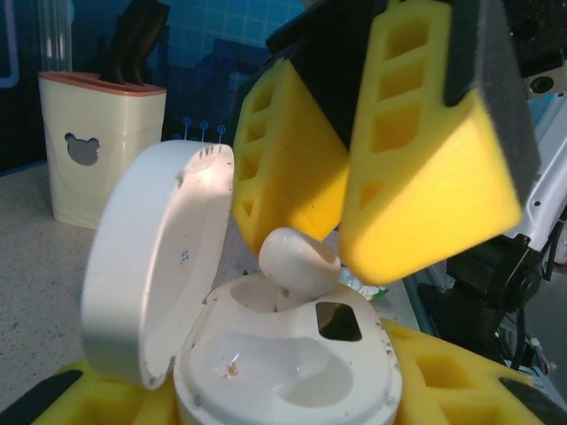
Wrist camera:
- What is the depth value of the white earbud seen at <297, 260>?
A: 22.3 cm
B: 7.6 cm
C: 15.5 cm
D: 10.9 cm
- B
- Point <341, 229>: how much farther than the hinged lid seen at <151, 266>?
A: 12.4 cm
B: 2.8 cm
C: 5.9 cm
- B
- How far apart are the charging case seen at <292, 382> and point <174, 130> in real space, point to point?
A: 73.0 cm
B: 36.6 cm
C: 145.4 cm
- A
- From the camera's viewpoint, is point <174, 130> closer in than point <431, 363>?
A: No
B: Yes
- A
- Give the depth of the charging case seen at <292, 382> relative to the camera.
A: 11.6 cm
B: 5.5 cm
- B
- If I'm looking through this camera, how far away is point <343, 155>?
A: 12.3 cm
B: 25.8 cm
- A
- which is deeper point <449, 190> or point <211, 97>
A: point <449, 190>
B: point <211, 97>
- B
